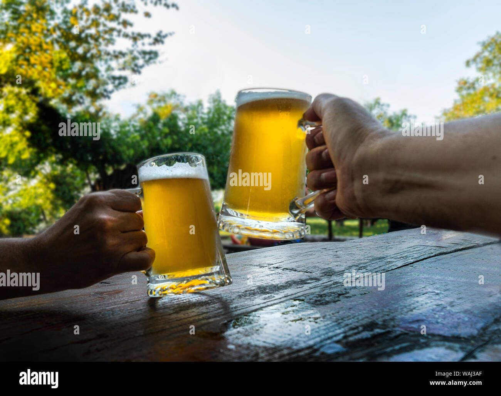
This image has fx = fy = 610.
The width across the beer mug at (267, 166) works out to 8 cm.
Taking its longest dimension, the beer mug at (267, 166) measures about 15 cm.
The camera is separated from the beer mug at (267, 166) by 62 cm.
